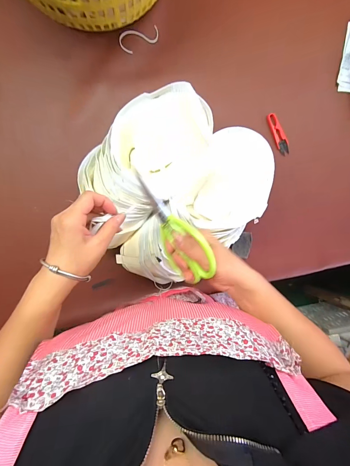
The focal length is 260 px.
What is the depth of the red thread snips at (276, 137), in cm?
61.0
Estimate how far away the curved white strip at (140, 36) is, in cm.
54.9
